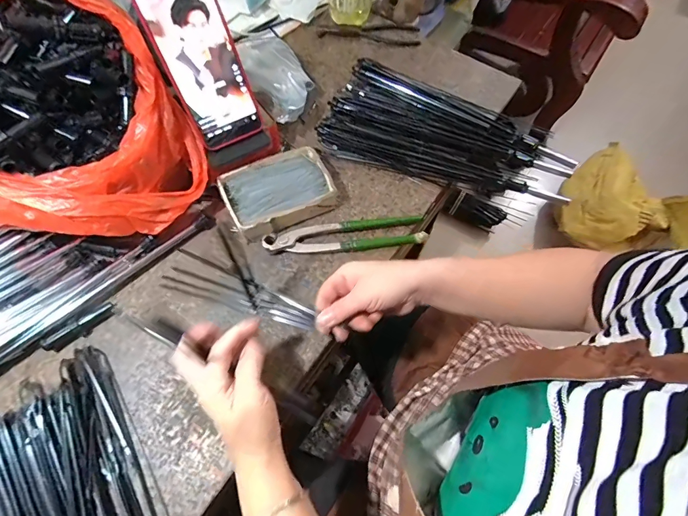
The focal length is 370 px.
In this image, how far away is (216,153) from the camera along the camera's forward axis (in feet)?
1.483

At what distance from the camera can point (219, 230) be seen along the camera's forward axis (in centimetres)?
46.0

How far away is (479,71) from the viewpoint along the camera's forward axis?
625 mm

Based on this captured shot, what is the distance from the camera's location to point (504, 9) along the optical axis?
4.395 feet

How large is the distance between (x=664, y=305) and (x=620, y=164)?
134.2cm

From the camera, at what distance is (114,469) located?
0.344 meters

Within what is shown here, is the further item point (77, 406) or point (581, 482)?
point (77, 406)

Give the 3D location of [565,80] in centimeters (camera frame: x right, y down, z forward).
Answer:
(77.6, -62.4, 129.0)

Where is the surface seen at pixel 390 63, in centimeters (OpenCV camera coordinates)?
(7.7, -32.6, 61.5)

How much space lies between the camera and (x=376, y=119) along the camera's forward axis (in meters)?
0.533

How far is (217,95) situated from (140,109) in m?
0.082

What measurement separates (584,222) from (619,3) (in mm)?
626

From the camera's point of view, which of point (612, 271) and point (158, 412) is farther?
point (158, 412)

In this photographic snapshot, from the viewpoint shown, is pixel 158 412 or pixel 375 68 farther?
pixel 375 68

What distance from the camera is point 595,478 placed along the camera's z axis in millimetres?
197

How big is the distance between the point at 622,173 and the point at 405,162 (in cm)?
117.1

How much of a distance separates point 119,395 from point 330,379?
792 millimetres

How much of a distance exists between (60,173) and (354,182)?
327 millimetres

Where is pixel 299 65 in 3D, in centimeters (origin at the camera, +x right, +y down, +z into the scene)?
(-6.8, -29.2, 55.7)

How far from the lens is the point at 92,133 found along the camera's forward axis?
1.285ft

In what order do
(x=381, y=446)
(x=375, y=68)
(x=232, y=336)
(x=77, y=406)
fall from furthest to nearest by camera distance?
(x=375, y=68) → (x=381, y=446) → (x=77, y=406) → (x=232, y=336)

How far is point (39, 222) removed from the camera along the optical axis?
1.192ft

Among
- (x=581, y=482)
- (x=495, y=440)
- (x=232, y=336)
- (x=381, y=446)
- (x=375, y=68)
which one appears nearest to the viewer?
(x=581, y=482)
